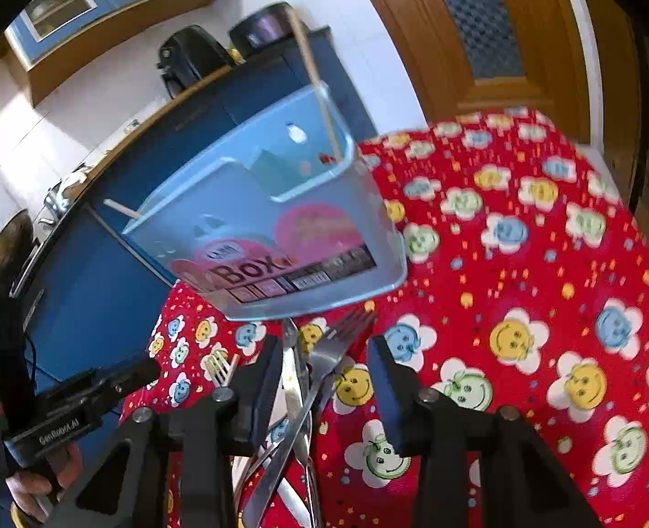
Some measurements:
the knife at (291, 381) depth from viewpoint: 185 mm
more distant: the spot at pixel (98, 271) or the spot at pixel (356, 370): The spot at pixel (98, 271)
depth offset the spot at pixel (555, 298) relative to the spot at pixel (376, 362): 31 mm
more remote of the spot at pixel (512, 396) and the spot at pixel (519, 266): The spot at pixel (519, 266)
Distance (the spot at pixel (356, 370), the knife at (291, 381)): 47 mm
deeper of the spot at pixel (238, 409) and the box at (275, 220): The box at (275, 220)
measured distance the box at (275, 220) to the spot at pixel (98, 271): 589 mm
